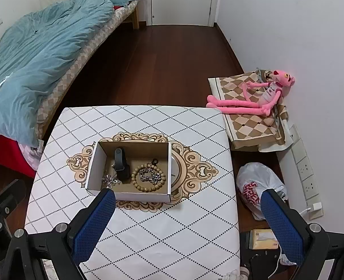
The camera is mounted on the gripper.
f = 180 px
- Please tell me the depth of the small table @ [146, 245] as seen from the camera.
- 13.0 inches
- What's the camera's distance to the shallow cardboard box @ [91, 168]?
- 14.1 inches
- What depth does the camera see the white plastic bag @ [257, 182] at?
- 27.2 inches
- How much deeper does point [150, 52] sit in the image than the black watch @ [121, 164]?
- 48.6 inches
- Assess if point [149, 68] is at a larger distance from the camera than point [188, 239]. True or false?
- true
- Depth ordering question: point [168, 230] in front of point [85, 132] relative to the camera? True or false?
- true
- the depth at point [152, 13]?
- 76.0 inches
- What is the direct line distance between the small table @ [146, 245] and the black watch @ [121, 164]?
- 7.5 inches
